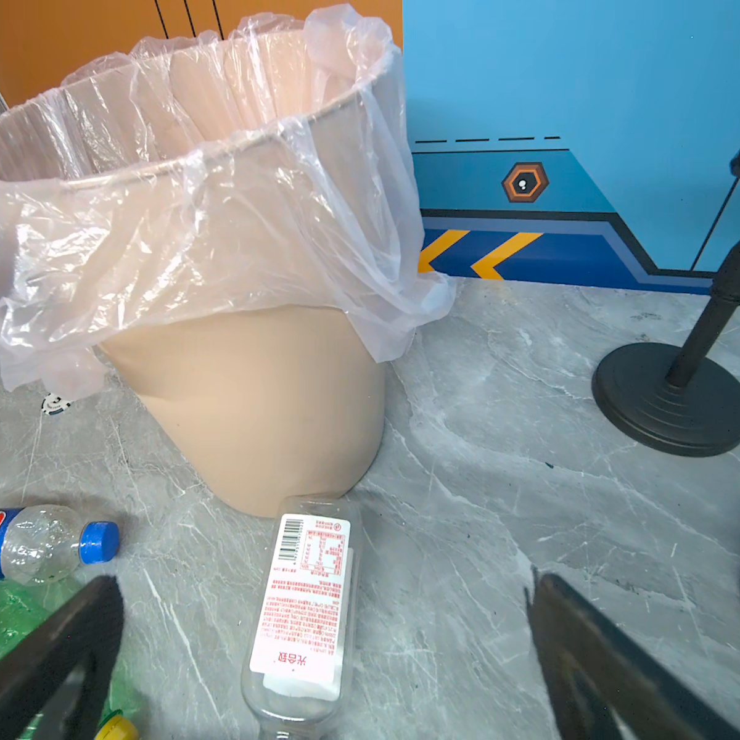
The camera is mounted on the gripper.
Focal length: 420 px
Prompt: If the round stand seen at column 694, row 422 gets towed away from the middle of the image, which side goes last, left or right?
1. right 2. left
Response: 2. left

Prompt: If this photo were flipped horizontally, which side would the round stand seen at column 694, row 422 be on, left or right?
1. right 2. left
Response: 2. left

